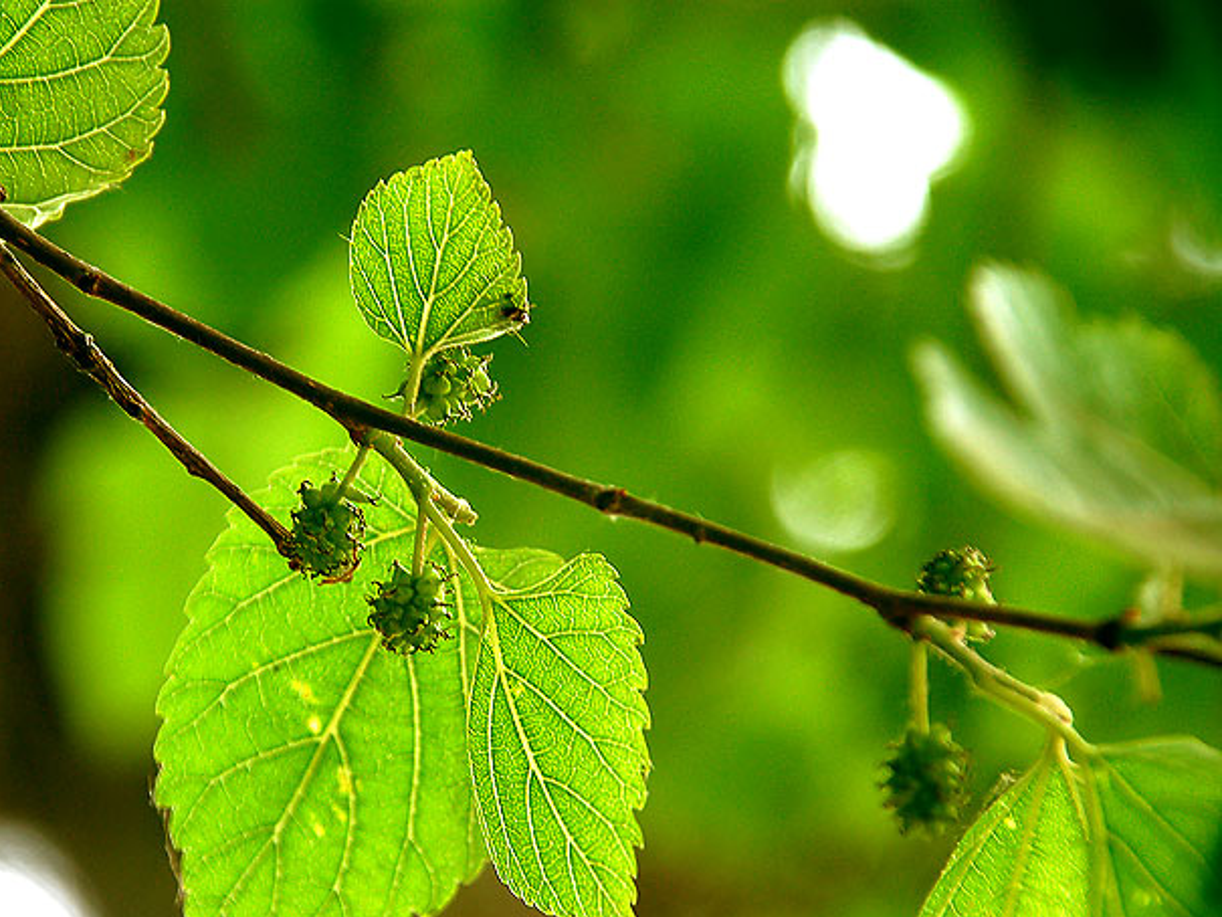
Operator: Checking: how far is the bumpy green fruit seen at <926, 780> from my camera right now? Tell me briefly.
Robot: Estimated at 23.5 cm.
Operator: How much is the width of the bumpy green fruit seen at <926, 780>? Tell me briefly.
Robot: Something like 0.9 cm.
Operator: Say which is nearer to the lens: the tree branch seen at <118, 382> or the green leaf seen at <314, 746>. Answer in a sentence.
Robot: The tree branch is nearer the lens.
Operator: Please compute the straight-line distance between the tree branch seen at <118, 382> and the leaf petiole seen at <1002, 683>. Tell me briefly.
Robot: Looks like 9.7 cm.
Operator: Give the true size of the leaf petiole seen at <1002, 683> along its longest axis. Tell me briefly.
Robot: Somewhere around 2.3 cm.
